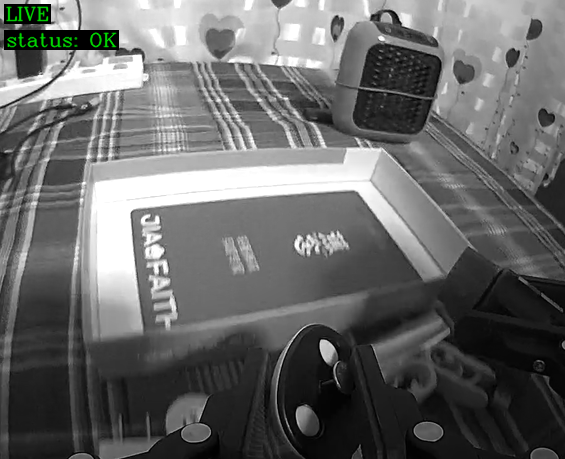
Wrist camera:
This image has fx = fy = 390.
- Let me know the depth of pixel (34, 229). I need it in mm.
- 235 millimetres.
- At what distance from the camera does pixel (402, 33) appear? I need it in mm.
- 351 millimetres.
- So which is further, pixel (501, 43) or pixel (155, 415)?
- Pixel (501, 43).
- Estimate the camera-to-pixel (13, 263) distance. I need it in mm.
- 210 millimetres.
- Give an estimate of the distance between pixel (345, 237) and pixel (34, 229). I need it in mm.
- 227 millimetres.
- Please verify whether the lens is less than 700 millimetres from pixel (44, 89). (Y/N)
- Y.
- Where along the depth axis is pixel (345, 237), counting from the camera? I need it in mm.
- 280 millimetres.
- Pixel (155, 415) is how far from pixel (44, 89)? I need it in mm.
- 419 millimetres.
